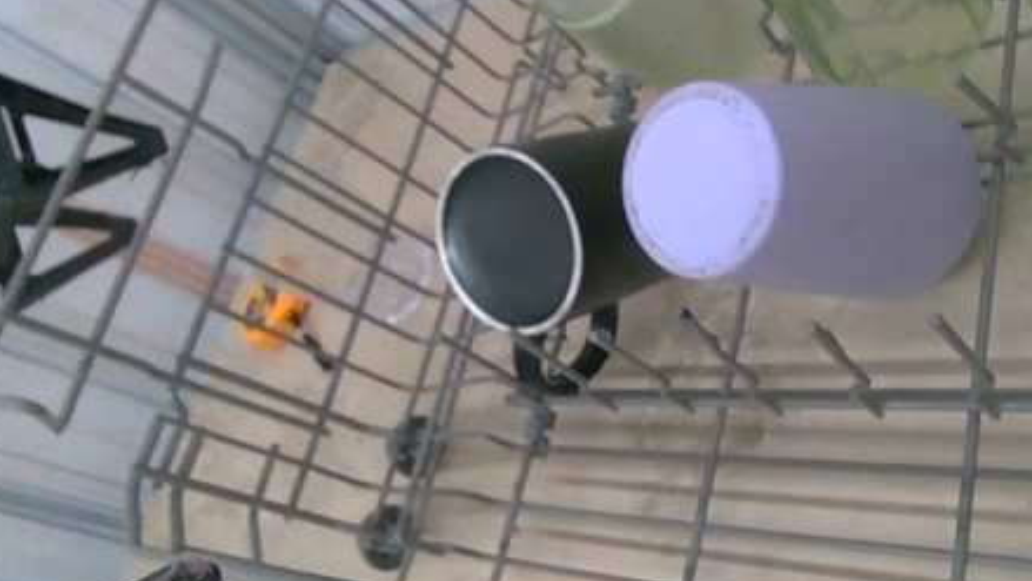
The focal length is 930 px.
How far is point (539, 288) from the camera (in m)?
0.39
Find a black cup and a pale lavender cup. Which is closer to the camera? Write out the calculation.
Black cup: at (537, 243), depth ≈ 38.3 cm
Pale lavender cup: at (805, 189), depth ≈ 27.5 cm
Compare the depths: 27.5 < 38.3
Answer: pale lavender cup
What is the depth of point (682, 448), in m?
0.44
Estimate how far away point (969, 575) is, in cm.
33.6
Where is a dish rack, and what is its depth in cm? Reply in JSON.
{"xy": [783, 471], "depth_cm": 39.9}
